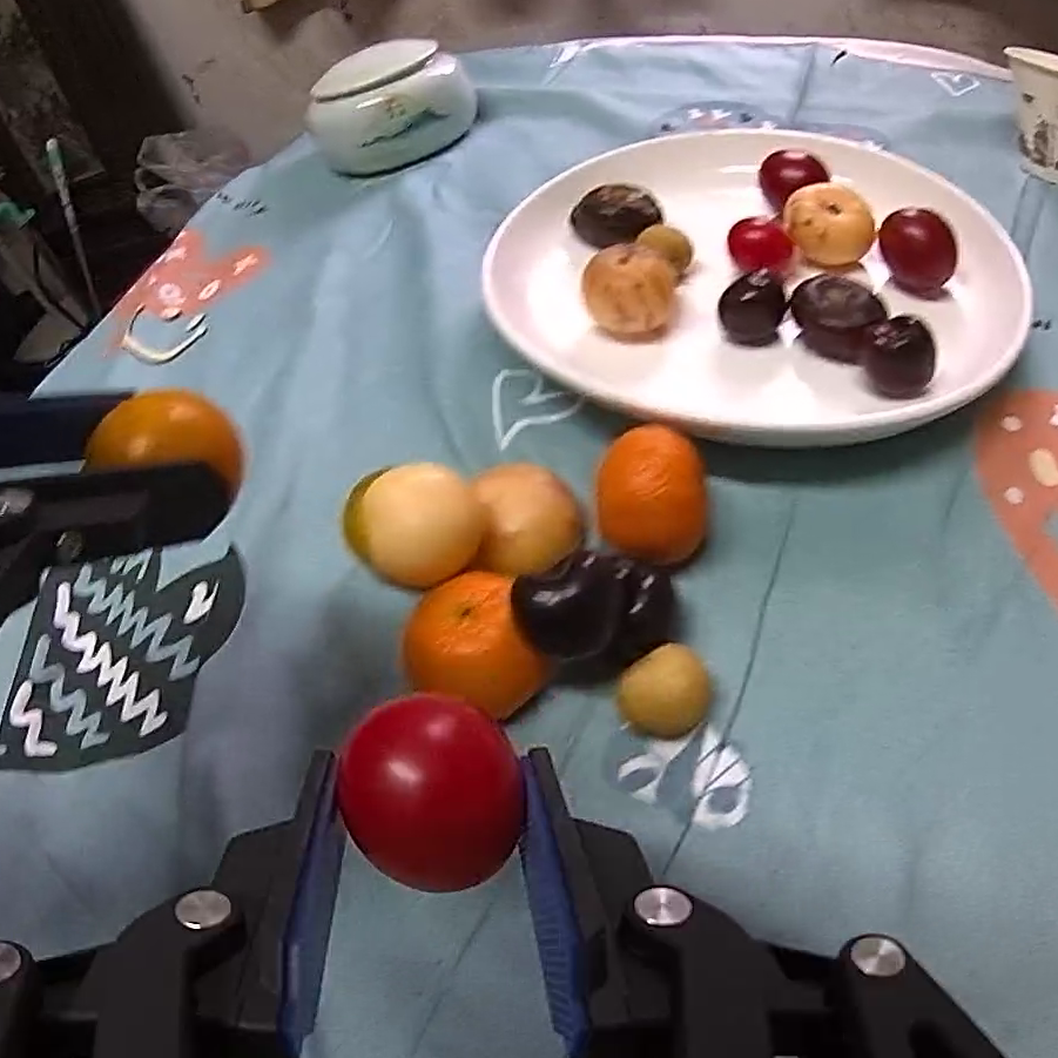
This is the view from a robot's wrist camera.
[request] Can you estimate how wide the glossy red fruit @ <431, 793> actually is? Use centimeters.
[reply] 2.9 centimeters wide.
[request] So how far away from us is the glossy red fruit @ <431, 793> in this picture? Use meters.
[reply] That's 0.101 meters.
